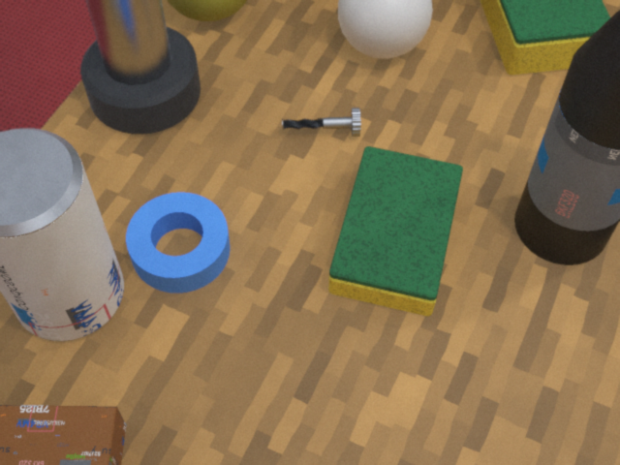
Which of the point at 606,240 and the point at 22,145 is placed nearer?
the point at 22,145

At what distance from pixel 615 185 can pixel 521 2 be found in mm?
200

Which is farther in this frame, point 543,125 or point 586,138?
point 543,125

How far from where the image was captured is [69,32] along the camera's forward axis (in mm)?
1623

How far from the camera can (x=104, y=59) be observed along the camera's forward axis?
1.829ft

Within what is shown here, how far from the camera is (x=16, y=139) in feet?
1.407

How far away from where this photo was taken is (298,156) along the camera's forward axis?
1.894ft

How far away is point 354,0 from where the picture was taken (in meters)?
0.582

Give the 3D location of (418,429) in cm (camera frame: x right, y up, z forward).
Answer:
(6.1, -11.0, 47.5)

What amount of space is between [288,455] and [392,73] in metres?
0.291

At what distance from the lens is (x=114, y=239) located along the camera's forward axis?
1.775 feet

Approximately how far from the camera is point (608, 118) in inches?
16.54

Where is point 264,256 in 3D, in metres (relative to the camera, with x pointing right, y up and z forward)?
(-0.028, -0.015, 0.535)

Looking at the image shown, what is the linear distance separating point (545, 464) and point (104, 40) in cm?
36.3

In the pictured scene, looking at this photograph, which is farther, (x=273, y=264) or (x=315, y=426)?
(x=273, y=264)

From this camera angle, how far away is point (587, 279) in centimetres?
52.7

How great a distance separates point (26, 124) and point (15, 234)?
1171mm
